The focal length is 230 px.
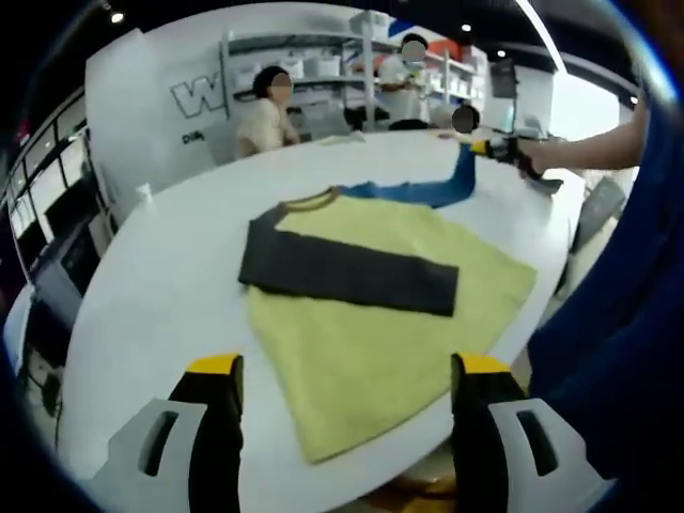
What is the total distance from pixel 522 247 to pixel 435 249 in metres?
0.18

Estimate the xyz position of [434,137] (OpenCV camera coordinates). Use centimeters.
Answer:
(53.5, -74.2, 118.8)

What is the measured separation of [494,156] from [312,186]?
18.15 inches

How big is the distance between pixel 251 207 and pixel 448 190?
47.7 cm

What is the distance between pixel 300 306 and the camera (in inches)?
10.18

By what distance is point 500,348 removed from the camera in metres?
0.19

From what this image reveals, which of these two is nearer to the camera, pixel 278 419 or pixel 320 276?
pixel 278 419

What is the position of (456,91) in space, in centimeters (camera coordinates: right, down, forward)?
(187.6, -285.7, 278.9)

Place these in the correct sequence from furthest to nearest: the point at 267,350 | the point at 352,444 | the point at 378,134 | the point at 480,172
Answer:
the point at 378,134 > the point at 480,172 > the point at 267,350 > the point at 352,444

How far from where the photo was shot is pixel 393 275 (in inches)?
11.43

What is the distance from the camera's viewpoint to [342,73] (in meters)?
2.12

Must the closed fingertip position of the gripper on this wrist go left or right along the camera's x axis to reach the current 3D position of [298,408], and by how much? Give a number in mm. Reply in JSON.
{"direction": "left", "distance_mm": 41}

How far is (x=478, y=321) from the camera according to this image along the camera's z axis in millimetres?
226

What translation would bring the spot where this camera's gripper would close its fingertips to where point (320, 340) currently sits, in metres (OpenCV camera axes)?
(-0.026, 0.035, 0.099)

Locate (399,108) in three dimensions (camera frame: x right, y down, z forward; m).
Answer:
(0.398, -1.152, 1.451)

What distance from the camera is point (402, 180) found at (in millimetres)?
572

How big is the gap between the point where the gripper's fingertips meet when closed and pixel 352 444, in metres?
0.10

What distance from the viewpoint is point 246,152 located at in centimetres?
119.3

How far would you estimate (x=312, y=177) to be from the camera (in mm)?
614

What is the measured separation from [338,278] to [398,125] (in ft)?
5.52

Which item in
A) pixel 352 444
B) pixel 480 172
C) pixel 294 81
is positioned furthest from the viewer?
pixel 294 81

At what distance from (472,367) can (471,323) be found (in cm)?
16.5

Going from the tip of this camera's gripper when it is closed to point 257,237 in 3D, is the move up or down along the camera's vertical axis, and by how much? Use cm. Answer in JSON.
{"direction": "up", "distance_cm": 8.5}

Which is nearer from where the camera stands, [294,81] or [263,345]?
[263,345]

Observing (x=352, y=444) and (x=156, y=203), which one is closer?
(x=352, y=444)

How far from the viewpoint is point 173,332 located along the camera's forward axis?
8.93 inches

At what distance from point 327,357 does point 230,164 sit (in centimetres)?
105.8
